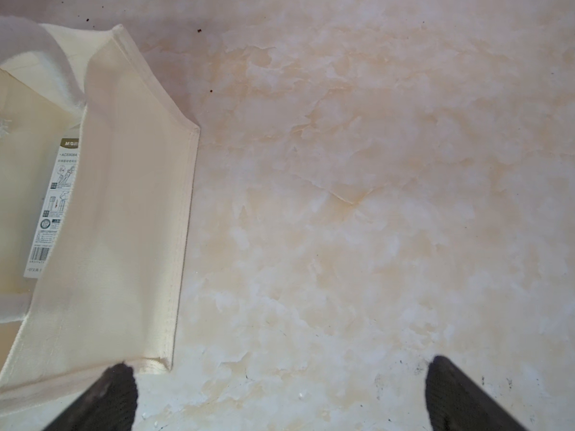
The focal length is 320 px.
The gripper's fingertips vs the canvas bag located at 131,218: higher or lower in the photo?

lower

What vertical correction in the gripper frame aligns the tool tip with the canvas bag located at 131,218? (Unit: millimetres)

39 millimetres down

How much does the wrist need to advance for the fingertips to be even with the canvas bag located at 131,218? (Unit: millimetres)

roughly 159 millimetres

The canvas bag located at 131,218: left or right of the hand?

left

